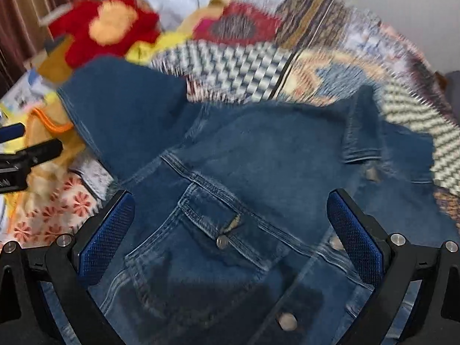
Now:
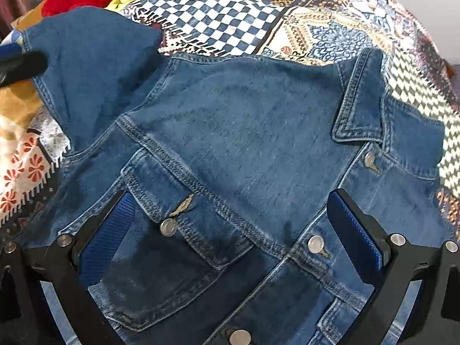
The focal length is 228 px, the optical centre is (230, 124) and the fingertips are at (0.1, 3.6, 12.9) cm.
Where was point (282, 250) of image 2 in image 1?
[312, 250]
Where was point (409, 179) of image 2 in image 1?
[407, 185]
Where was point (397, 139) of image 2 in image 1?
[394, 154]
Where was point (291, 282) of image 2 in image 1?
[322, 274]
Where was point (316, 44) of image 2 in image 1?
[320, 84]
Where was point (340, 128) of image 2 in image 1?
[346, 151]
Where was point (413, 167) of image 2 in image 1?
[408, 175]
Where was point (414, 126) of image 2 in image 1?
[407, 141]
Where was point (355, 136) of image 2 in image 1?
[358, 156]
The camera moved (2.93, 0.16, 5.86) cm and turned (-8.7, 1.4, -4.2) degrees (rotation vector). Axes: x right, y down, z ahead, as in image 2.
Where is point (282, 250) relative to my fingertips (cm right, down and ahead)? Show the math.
Match in image 1: (312, 250)
Lens distortion: too large to triangulate
Depth by eye ≈ 16.5 cm
Right of the camera ≈ 4.3 cm
Down from the camera ≈ 10.5 cm
From the fingertips = (right, down, depth) - fingertips = (4.3, 10.5, 16.5) - (0.1, 3.6, 12.9) = (4.2, 6.9, 3.6) cm
Would closing now pinch that exact spot? no
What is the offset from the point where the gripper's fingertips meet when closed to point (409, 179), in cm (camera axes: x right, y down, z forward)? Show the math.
Match in image 1: (407, 185)
Lens distortion: too large to triangulate
Depth by eye ≈ 19.2 cm
Right of the camera ≈ 20.2 cm
Down from the camera ≈ 6.2 cm
From the fingertips = (right, down, depth) - fingertips = (20.2, 6.2, 19.2) - (0.1, 3.6, 12.9) = (20.1, 2.6, 6.3) cm
Would closing now pinch that exact spot? no
